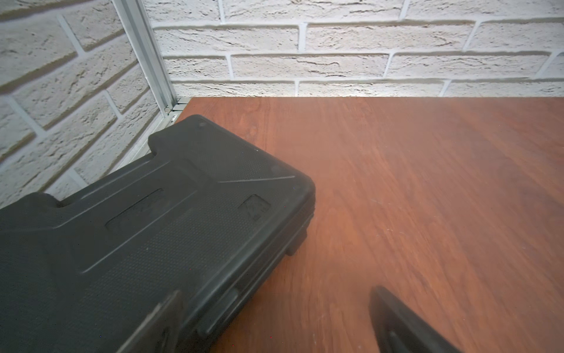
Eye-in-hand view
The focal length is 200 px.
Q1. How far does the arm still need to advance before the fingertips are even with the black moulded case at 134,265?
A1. Looks like 2.9 cm.

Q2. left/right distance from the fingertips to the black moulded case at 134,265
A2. From here, 9.3 cm left.

